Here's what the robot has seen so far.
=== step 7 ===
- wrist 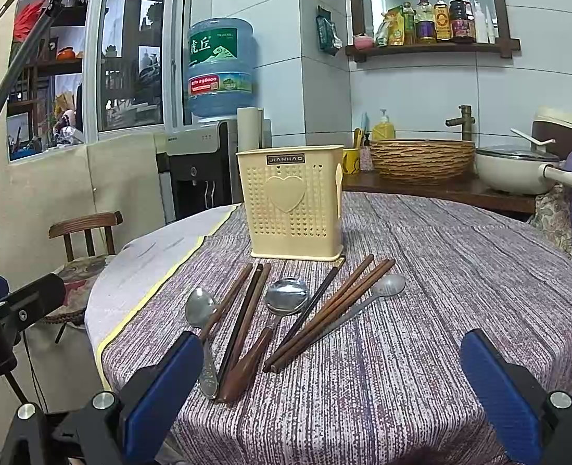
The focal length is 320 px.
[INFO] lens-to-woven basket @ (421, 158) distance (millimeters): 888
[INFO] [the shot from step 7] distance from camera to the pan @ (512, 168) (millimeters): 695
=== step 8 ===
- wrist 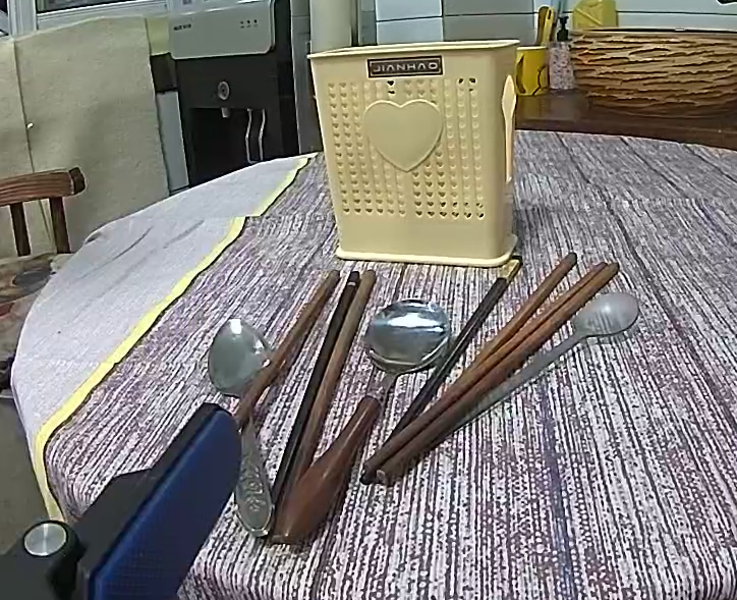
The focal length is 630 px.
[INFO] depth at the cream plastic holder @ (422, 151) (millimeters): 412
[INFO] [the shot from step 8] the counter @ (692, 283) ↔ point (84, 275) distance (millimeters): 468
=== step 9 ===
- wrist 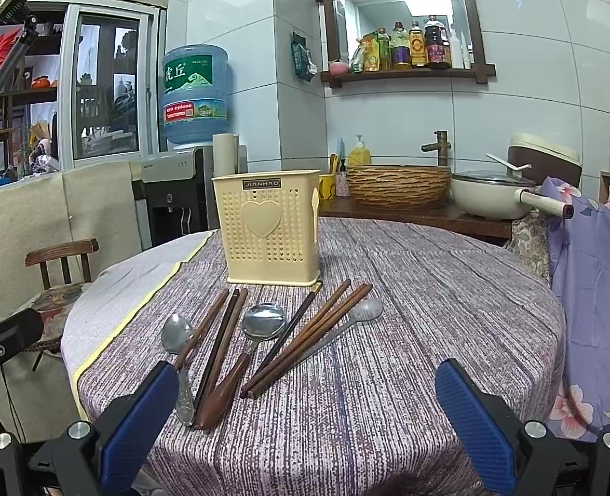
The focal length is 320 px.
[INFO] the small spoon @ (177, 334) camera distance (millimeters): 292
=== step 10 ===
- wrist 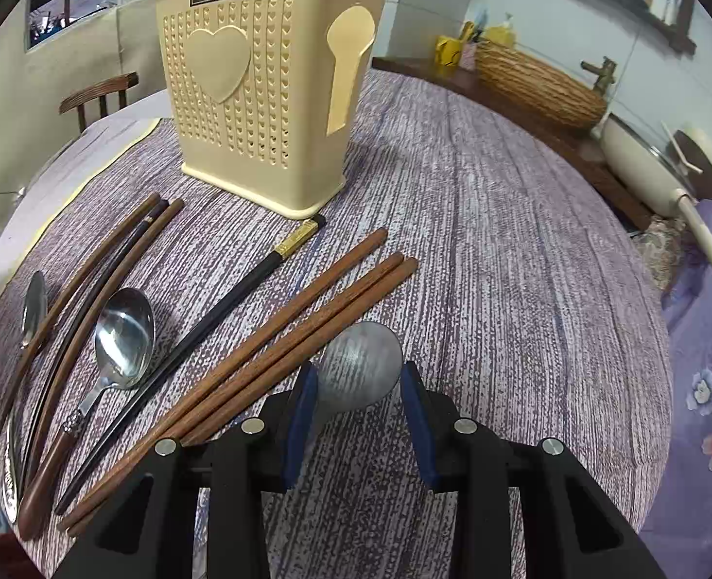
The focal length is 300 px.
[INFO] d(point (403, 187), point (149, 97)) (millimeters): 432
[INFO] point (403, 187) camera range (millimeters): 217
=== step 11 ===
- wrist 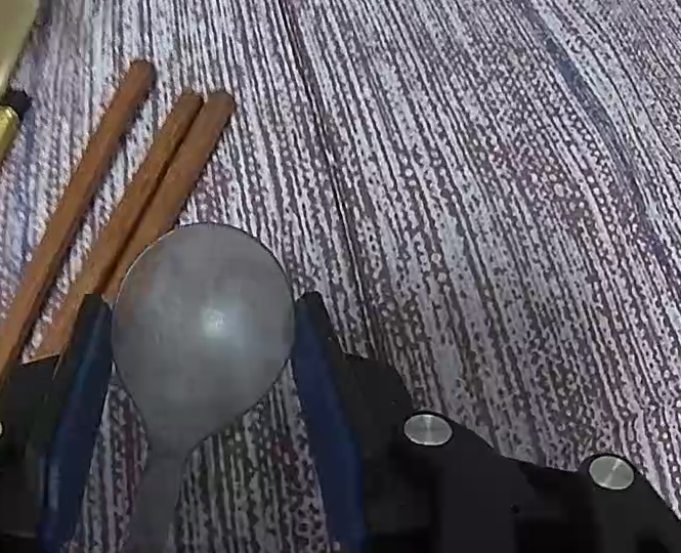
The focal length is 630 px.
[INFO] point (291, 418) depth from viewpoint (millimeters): 132
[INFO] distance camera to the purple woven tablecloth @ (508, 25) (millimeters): 192
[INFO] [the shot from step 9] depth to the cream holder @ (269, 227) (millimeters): 420
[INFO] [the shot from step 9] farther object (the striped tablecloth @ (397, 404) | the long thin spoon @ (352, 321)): long thin spoon
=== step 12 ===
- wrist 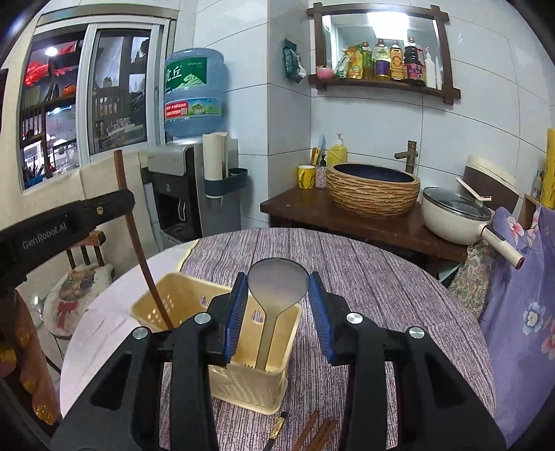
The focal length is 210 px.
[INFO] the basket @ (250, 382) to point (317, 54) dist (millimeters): 1254
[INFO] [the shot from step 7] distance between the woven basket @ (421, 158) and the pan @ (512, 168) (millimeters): 282
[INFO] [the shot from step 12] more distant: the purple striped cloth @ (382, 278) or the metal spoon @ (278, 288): purple striped cloth
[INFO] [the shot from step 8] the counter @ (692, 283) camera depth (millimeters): 367
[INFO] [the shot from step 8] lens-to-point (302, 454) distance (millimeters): 264
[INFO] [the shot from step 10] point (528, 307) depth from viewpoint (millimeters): 169
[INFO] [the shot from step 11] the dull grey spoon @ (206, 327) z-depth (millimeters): 113
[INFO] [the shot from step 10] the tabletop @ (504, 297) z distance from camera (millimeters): 170
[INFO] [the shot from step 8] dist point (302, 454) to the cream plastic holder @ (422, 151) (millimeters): 232
